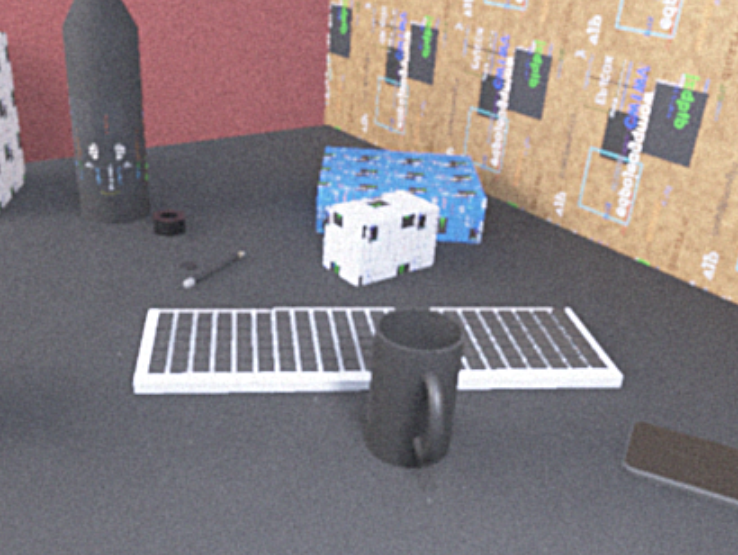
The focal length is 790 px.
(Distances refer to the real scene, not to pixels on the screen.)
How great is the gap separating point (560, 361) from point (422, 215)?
9.99 inches

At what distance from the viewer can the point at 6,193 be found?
103.2 cm

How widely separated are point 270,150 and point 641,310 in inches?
27.10

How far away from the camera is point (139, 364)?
2.230 ft

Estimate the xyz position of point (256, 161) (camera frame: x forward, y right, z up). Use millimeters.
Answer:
(1266, -181, 186)

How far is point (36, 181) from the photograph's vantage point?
1117 millimetres

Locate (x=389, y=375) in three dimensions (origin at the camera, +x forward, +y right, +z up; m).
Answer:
(0.575, 0.015, -0.072)

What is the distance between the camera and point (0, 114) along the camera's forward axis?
1011 mm

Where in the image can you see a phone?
[733,478]

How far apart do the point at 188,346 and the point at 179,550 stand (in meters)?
0.235

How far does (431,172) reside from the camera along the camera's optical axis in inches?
42.37

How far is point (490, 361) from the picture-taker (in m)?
0.724

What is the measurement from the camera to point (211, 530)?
52.6 cm

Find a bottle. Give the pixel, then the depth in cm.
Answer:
(105, 100), 92.7 cm

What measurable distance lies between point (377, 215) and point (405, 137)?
475mm

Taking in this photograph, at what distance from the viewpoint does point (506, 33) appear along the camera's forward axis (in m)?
1.106
